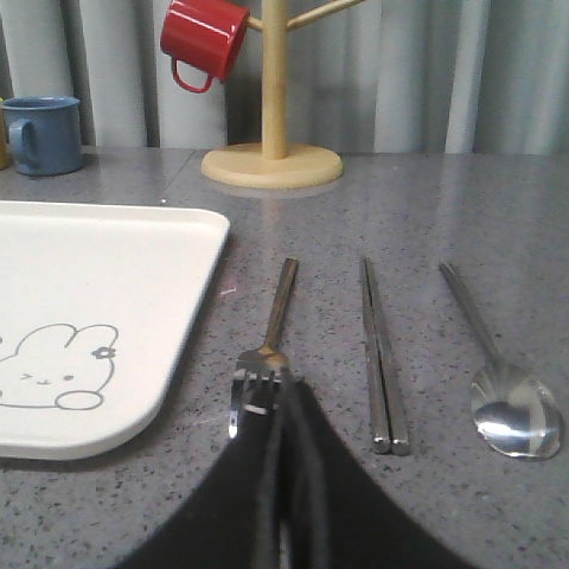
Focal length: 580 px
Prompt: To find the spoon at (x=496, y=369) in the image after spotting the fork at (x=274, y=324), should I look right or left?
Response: right

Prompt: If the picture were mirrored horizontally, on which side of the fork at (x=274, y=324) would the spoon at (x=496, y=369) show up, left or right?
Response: left

